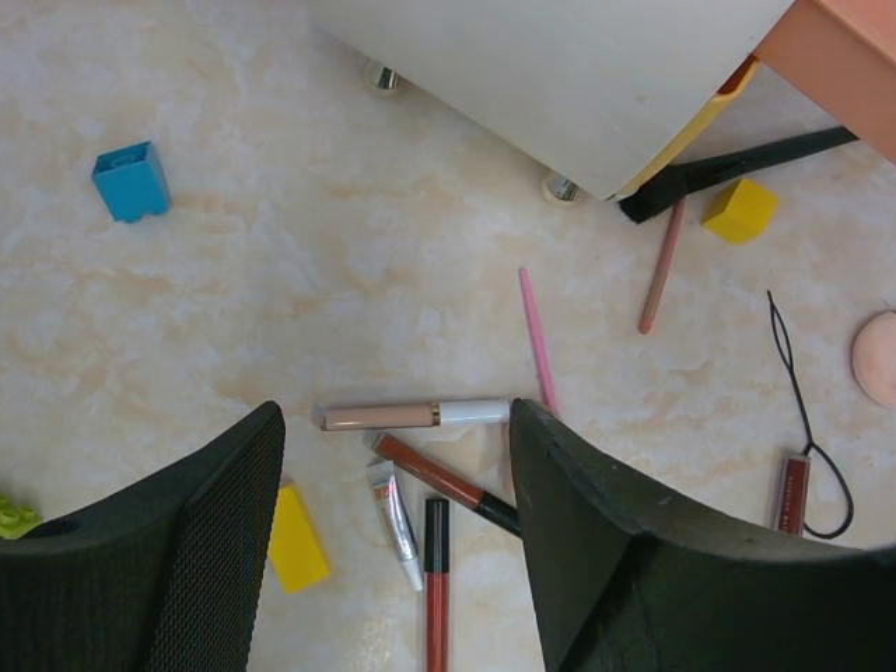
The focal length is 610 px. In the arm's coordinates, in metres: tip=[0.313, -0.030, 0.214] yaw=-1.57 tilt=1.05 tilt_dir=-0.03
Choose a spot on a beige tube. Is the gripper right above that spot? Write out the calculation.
Beige tube: at (417, 413)
Spot straight below the gripper: (378, 432)
Gap right in the image ≈ 0.022 m
Gap up in the image ≈ 0.010 m
Image right, in the arm's axes = (cos(yaw), sin(yaw)) = (cos(-1.57), sin(-1.57)) = (0.001, -1.000)
Image up, in the arm's axes = (-sin(yaw), cos(yaw)) = (1.000, 0.001)
Move = gap right · image right + gap up · image up = 0.022 · (0.001, -1.000) + 0.010 · (1.000, 0.001) = (0.010, -0.022) m
Target = tip + move = (0.313, -0.030) + (0.010, -0.022) = (0.323, -0.052) m
Distance to move = √(0.010² + (-0.022)²) = 0.024 m
Lined up (within 0.02 m)? 0.024 ≥ 0.02, so no
